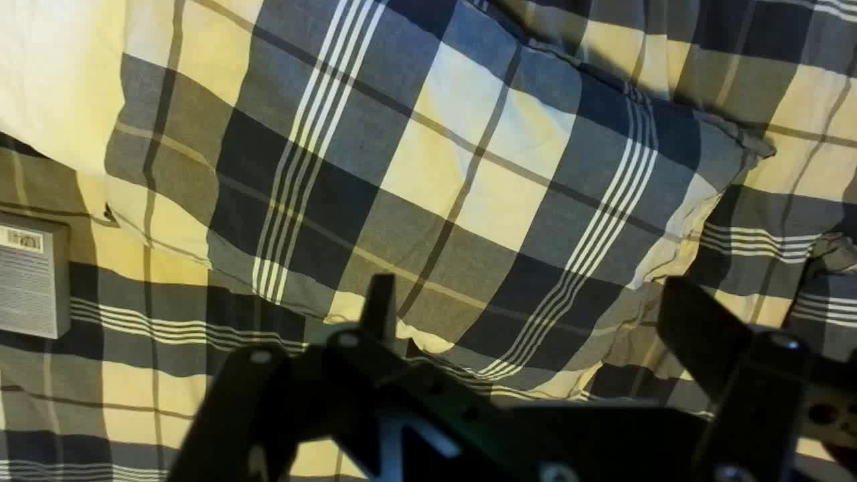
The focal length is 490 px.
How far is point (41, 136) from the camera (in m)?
0.53
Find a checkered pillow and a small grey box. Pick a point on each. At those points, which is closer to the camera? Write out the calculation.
Checkered pillow: at (355, 139), depth ≈ 47.0 cm
Small grey box: at (34, 238), depth ≈ 65.2 cm
Compare the depths: 47.0 < 65.2
Answer: checkered pillow
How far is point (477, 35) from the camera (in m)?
0.48
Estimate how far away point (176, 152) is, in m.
0.51
